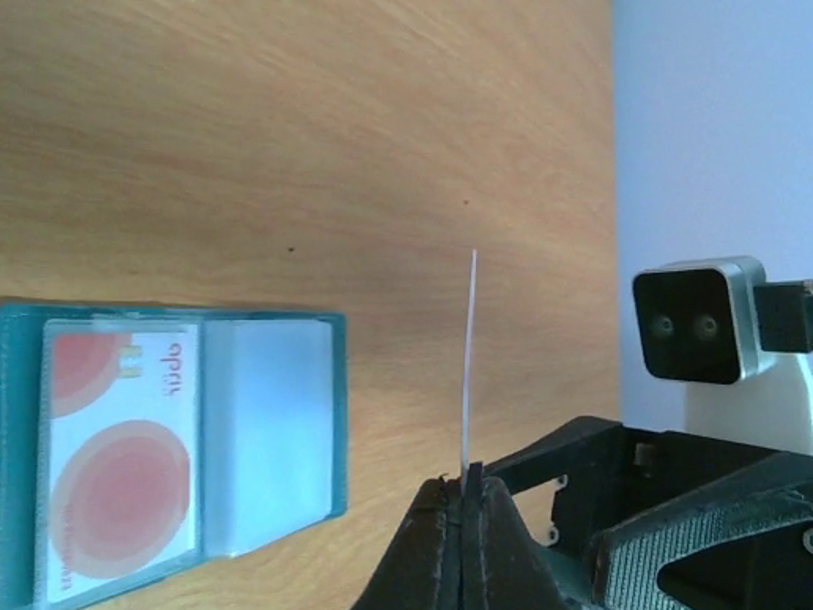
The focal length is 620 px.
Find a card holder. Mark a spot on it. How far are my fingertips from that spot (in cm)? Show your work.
Where the fingertips would meet: at (462, 513), depth ≈ 9.5 cm
Card holder: at (164, 440), depth ≈ 23.0 cm
Ahead = object depth - fingertip depth = 23.0 - 9.5 = 13.5 cm
Right of the fingertips ≈ -11.1 cm
Down from the fingertips ≈ 2.1 cm
Total distance = sqrt(ahead^2 + right^2 + down^2) = sqrt(13.5^2 + (-11.1)^2 + 2.1^2) = 17.6 cm
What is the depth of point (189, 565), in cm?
23.8
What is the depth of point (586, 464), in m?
0.215
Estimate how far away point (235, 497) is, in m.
0.255
